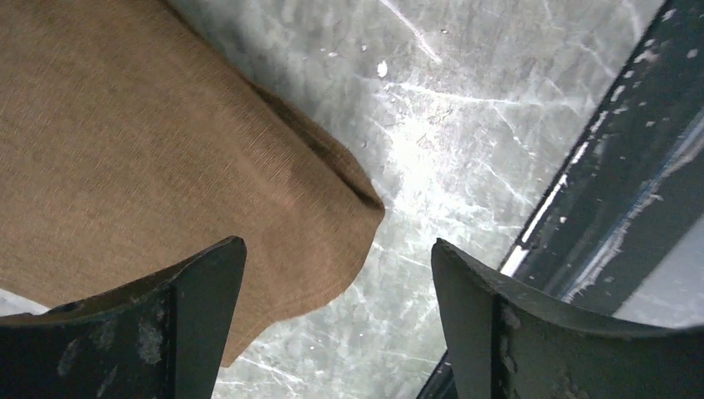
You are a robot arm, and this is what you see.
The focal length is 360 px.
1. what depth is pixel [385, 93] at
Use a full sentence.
Looking through the camera, pixel [385, 93] is about 8.1 inches away.
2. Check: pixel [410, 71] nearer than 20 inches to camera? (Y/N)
Y.
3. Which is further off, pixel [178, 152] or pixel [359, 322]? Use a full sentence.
Seen from the camera, of pixel [178, 152] and pixel [359, 322] the further one is pixel [359, 322].
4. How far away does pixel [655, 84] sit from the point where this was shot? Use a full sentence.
The camera's distance to pixel [655, 84] comes out to 8.2 inches.
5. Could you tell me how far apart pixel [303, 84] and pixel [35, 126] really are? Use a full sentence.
The real-world distance between pixel [303, 84] and pixel [35, 126] is approximately 6.1 inches.
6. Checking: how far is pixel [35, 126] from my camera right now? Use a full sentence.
Seen from the camera, pixel [35, 126] lies at a depth of 8.0 inches.
